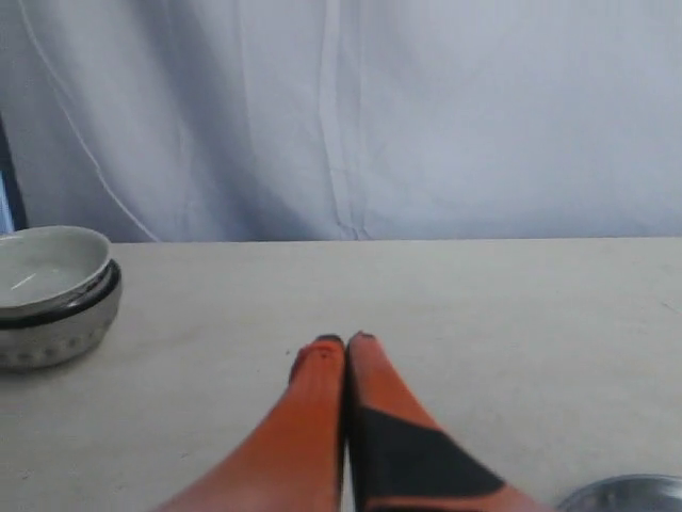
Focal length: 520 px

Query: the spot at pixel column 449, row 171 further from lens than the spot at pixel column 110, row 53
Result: yes
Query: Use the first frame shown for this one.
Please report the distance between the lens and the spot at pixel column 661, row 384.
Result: 48.3 centimetres
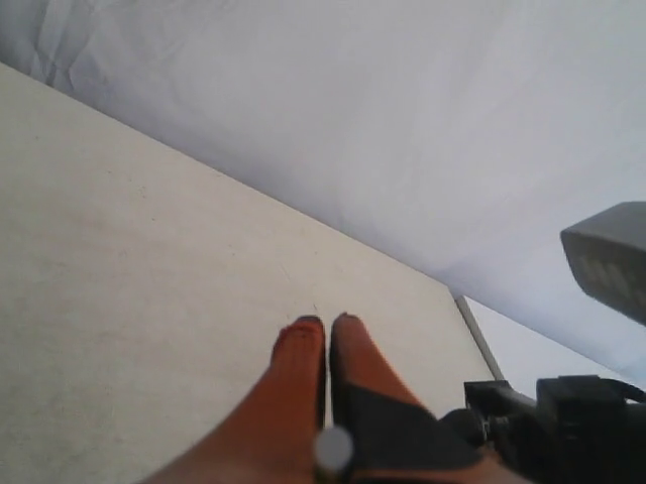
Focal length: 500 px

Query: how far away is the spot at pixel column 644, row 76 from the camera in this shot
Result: 70.1 centimetres
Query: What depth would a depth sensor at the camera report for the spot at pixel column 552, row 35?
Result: 63.4 centimetres
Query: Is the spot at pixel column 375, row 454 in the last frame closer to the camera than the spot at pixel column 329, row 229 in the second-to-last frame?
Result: yes
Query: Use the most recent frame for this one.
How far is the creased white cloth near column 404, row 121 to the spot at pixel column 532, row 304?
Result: 58.2 centimetres
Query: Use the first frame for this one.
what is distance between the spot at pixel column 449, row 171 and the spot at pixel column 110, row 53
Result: 45.9 centimetres
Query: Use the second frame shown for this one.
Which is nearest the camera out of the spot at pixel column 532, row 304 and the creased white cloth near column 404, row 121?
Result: the creased white cloth near column 404, row 121
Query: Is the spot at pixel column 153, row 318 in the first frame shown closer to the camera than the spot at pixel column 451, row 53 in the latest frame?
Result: yes
